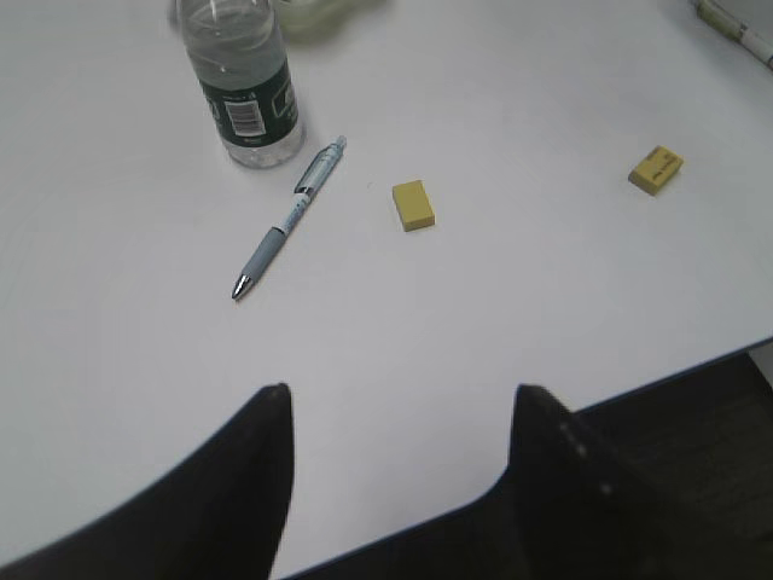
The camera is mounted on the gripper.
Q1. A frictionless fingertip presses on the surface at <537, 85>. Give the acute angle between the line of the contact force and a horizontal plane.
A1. About 90 deg

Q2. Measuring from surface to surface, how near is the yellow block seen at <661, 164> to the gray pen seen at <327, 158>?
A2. About 0.201 meters

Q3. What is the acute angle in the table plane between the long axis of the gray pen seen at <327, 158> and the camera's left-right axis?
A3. About 67 deg

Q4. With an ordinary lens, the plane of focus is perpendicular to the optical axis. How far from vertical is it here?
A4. About 62 deg

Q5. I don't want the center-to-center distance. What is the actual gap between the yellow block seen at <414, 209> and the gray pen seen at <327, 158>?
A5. About 0.051 meters

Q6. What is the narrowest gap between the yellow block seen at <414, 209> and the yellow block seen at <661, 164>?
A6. About 0.141 meters

